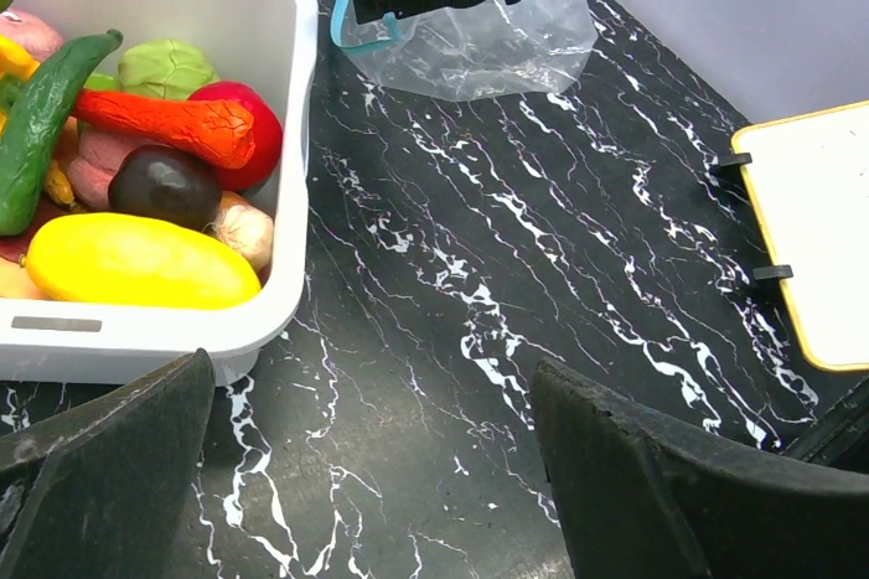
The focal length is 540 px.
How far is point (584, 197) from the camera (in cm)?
55.1
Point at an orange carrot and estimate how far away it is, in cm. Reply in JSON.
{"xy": [205, 127], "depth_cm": 30.9}
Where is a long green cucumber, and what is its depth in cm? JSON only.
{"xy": [15, 167], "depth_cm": 29.9}
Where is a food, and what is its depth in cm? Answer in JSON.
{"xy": [120, 259], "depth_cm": 26.8}
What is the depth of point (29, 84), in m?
0.307
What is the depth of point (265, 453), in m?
0.369
